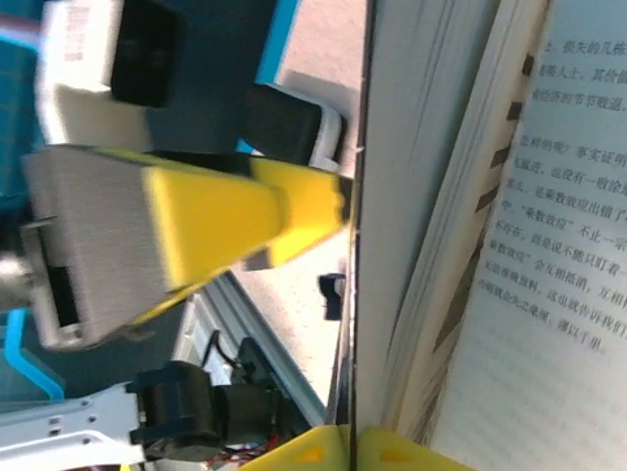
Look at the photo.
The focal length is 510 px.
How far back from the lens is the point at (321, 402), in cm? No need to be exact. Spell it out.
Forty-nine centimetres.
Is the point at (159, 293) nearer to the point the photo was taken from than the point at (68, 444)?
Yep.
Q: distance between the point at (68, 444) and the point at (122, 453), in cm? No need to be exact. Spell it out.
Four centimetres.
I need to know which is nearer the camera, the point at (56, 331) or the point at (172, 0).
The point at (56, 331).
